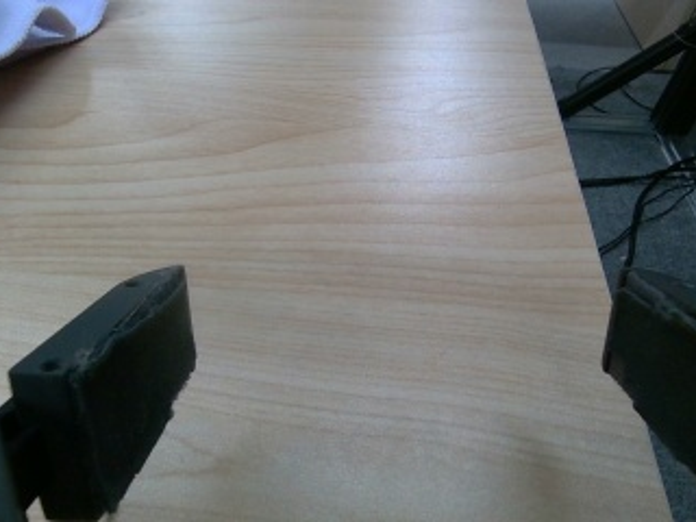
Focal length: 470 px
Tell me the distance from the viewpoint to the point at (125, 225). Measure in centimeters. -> 16 cm or so.
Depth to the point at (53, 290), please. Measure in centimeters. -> It's 14 cm away.
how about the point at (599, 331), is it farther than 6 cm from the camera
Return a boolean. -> true
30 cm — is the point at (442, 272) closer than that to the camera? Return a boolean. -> true
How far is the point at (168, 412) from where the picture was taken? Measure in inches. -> 3 in.
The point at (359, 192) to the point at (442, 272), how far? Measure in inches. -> That's roughly 2 in.
